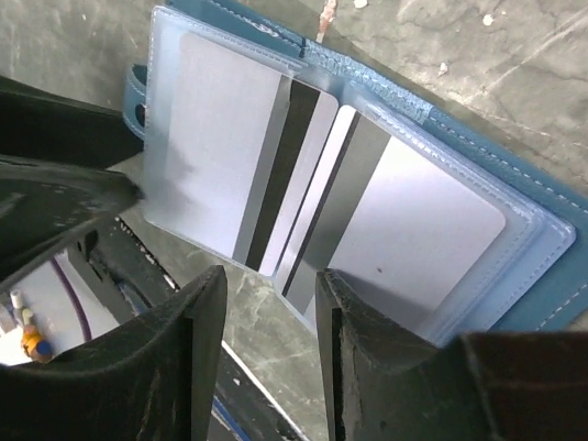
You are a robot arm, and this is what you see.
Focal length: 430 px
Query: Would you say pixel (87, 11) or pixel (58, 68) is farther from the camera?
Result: Pixel (58, 68) is further.
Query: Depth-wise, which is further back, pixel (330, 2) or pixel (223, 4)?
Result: Pixel (223, 4) is further away.
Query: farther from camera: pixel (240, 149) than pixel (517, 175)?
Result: yes
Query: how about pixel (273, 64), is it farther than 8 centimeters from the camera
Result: yes
